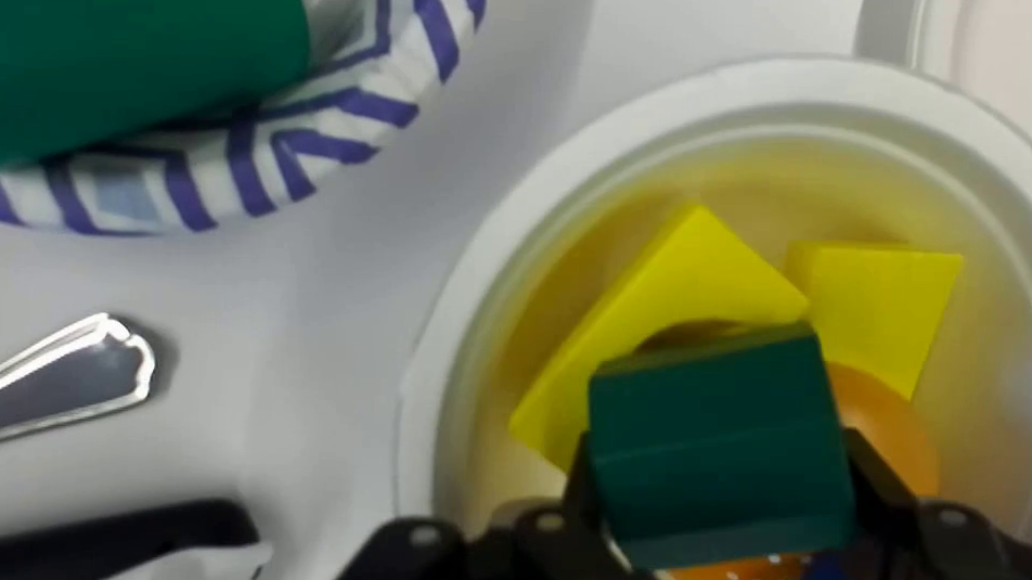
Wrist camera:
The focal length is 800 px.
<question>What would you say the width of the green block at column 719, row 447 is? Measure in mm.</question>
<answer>That'd be about 44 mm.</answer>
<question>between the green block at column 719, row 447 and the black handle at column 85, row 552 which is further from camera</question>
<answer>The more distant is the black handle.</answer>
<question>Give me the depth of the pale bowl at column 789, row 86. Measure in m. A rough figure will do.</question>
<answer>It's 0.14 m away.</answer>
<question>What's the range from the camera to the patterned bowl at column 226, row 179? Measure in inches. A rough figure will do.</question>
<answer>It's 6 in away.</answer>
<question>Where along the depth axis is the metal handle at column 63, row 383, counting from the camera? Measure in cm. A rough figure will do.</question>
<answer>Around 18 cm.</answer>
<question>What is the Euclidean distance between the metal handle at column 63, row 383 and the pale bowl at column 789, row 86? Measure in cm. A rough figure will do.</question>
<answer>Roughly 17 cm in a straight line.</answer>
